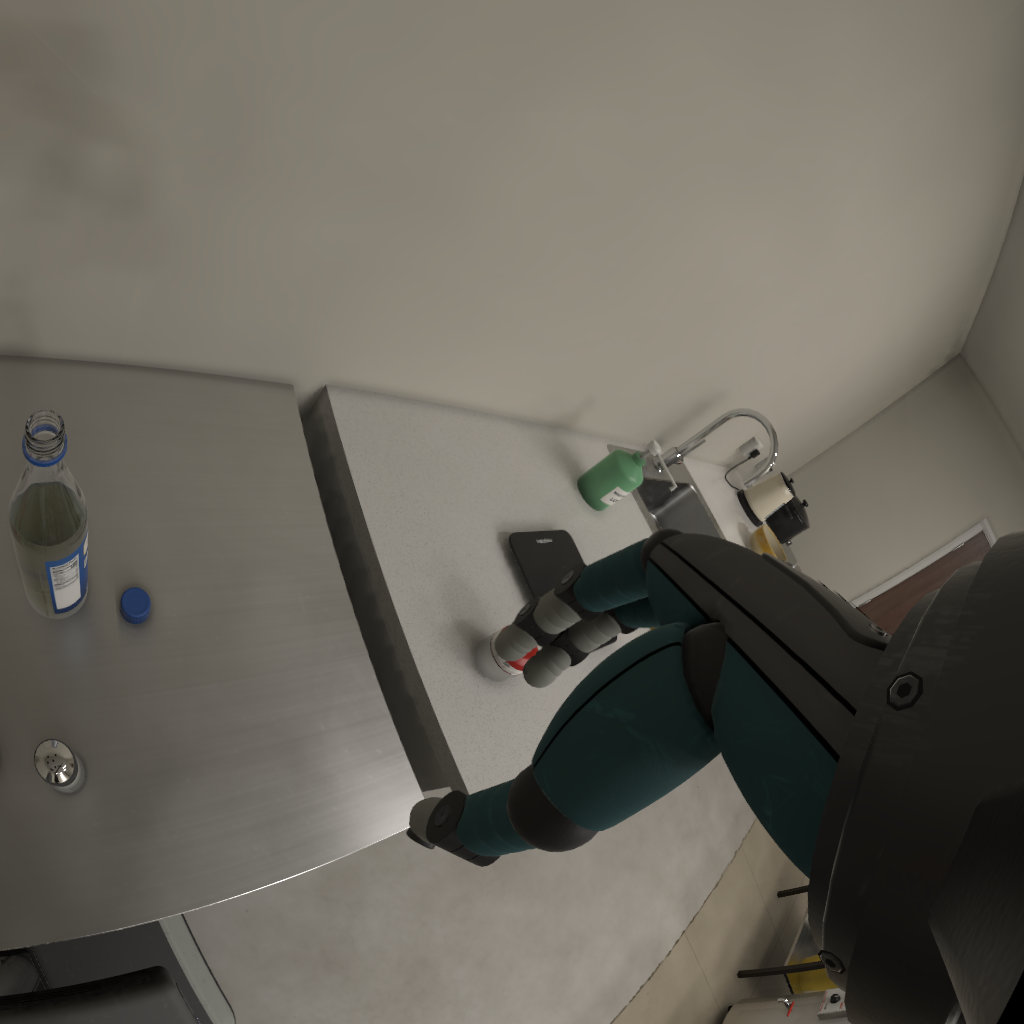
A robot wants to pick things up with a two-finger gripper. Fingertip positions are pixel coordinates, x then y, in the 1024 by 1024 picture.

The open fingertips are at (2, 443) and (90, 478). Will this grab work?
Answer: Yes

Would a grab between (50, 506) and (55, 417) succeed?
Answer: Yes

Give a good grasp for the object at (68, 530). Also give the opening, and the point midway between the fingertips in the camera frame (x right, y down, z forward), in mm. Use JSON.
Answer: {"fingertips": [[4, 452], [85, 475]], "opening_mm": 61, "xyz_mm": [-284, -29, 216]}

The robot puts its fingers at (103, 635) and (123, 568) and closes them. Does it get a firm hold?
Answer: No

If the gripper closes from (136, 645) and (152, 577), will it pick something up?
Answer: Yes

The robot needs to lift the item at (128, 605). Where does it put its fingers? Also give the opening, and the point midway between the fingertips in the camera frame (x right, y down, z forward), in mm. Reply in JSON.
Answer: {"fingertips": [[130, 574], [139, 642]], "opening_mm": 69, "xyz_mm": [-353, 90, 380]}

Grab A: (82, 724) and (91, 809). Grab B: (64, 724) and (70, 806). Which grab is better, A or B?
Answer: B

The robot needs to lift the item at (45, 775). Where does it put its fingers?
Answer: [[39, 791], [76, 737]]

